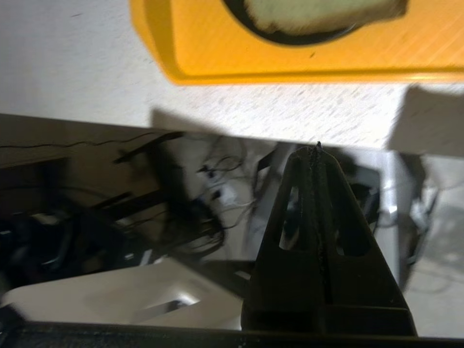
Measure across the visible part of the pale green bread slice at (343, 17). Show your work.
Real size ≈ 12.8 cm
Endpoints: (250, 17), (395, 17)
Size in the image = 395 - 250 = 145 px
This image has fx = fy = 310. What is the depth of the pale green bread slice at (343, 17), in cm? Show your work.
Depth = focal length · real size / size in the image = 310 · 12.8 / 145 = 27.4 cm
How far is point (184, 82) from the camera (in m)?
0.368
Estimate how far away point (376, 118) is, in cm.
28.5
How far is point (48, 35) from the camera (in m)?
0.493
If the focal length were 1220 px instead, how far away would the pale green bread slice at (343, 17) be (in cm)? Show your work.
Depth = focal length · real size / size in the image = 1220 · 12.8 / 145 = 107.7 cm
